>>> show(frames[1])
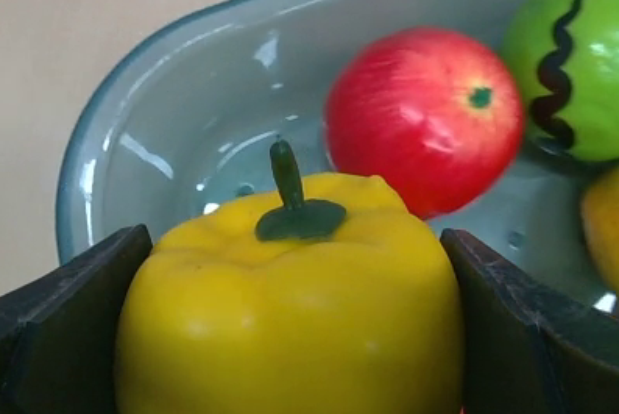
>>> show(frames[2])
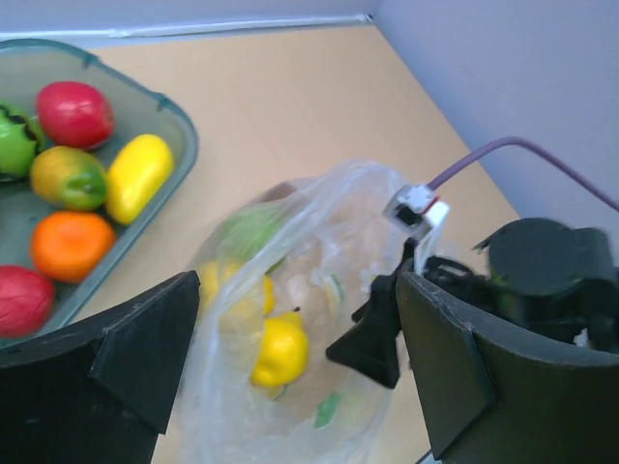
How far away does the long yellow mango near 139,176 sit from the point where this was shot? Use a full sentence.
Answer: Judging by eye, the long yellow mango near 139,176 is 0.430 metres from the camera.
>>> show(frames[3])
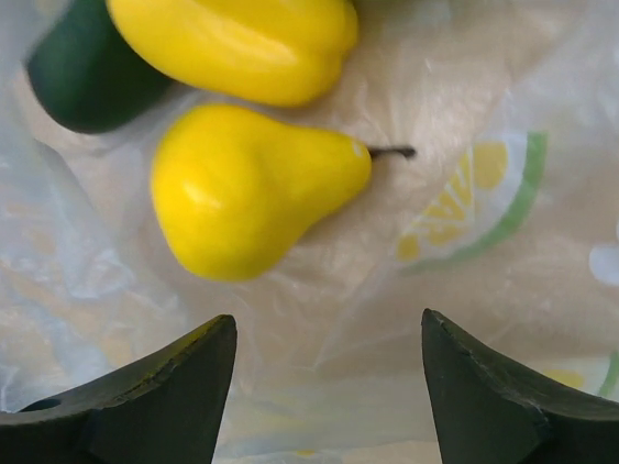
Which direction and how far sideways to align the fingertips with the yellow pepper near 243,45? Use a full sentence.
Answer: The TCP must translate sideways to align with the yellow pepper near 243,45, by 0.032 metres left.
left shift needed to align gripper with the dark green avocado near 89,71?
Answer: Yes
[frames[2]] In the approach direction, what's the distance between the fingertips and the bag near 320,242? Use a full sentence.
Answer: The fingertips would come level with the bag near 320,242 after a forward move of 0.252 metres.
